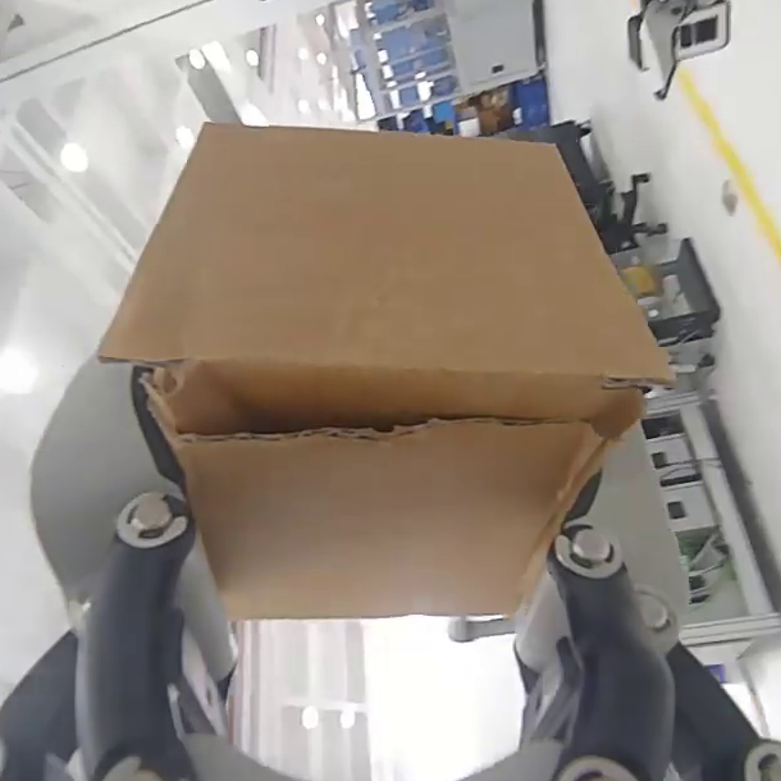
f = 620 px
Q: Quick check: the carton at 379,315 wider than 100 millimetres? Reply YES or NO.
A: NO.
